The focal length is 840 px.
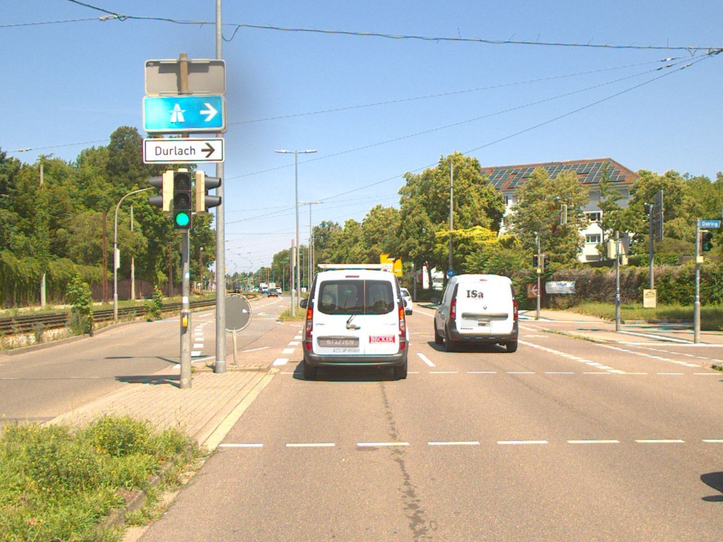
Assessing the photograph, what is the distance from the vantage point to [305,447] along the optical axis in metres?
7.90

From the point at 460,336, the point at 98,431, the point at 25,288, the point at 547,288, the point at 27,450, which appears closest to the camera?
the point at 27,450

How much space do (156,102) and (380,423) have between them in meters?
6.06

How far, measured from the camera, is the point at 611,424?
9.16m

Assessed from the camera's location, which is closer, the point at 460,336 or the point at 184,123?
the point at 184,123

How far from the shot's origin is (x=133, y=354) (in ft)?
64.8

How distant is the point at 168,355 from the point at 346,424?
10.8 m

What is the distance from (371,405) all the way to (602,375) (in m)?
5.43

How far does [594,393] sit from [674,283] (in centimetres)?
3523

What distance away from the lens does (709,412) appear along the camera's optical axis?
9968 millimetres

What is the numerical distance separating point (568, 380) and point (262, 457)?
735 centimetres

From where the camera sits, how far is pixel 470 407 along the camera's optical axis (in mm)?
10584

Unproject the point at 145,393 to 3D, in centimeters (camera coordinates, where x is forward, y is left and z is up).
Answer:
(1189, 305, -165)

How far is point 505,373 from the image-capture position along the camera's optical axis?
14583 mm

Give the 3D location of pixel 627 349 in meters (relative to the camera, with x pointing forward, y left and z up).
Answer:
(20.99, -6.69, -1.87)

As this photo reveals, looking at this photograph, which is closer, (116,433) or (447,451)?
(116,433)

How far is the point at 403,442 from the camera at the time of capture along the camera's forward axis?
27.1ft

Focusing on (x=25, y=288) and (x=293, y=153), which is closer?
(x=293, y=153)

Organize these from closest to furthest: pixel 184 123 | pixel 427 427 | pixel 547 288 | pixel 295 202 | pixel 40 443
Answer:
1. pixel 40 443
2. pixel 427 427
3. pixel 184 123
4. pixel 295 202
5. pixel 547 288

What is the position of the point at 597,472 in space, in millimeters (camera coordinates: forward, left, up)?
(6883, -1945, -1585)

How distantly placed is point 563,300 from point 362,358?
3841 cm

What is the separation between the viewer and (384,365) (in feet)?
43.3

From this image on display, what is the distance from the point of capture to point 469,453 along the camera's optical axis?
7.65 metres
